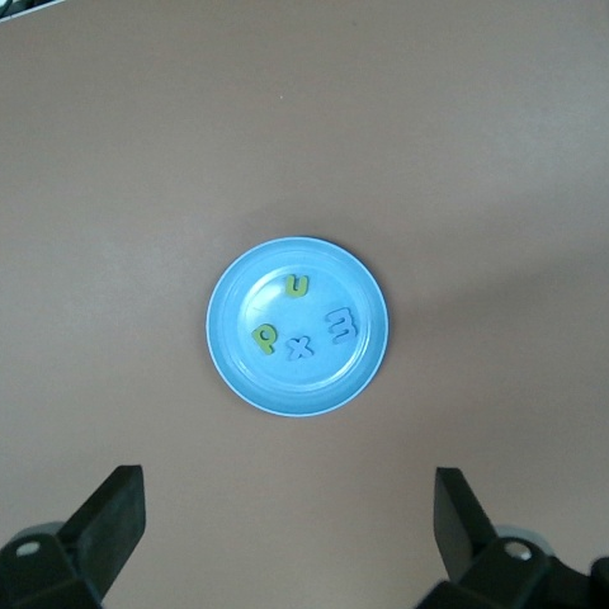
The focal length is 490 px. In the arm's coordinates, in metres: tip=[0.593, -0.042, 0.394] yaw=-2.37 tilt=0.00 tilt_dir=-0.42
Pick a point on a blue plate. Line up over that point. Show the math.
Blue plate: pixel (297, 322)
Where the gripper would land: (312, 335)
Gap right in the image ≈ -0.016 m
Gap up in the image ≈ 0.015 m
Image right, in the arm's axes = (cos(yaw), sin(yaw)) = (cos(-2.37), sin(-2.37)) = (-0.717, -0.697)
Image up, in the arm's axes = (-sin(yaw), cos(yaw)) = (0.697, -0.717)
Move = gap right * image right + gap up * image up = -0.016 * (-0.717, -0.697) + 0.015 * (0.697, -0.717) = (0.022, 0.000) m
Target = tip + move = (0.593, -0.042) + (0.022, 0.000) = (0.615, -0.042) m
Distance to move = sqrt(0.022^2 + 0.000^2) = 0.022 m
Lined up before the move (within 0.02 m)? 0.022 >= 0.02, so no
